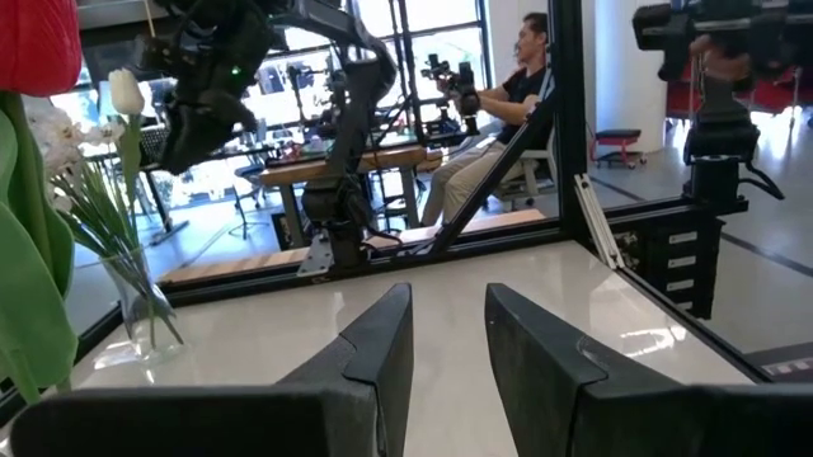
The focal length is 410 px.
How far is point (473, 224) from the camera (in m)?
0.77
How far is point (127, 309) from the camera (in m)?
0.50
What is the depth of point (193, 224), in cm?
418.3
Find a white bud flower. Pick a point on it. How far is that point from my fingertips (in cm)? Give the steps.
Where the fingertips would meet: pixel (448, 304), depth: about 11.0 cm
White bud flower: pixel (125, 94), depth: about 46.2 cm
Ahead = object depth - fingertip depth = 46.2 - 11.0 = 35.2 cm
Right of the fingertips: about -33.3 cm
Down from the fingertips: about -17.6 cm
Straight-line distance = sqrt(ahead^2 + right^2 + down^2) = sqrt(35.2^2 + (-33.3)^2 + (-17.6)^2) = 51.6 cm
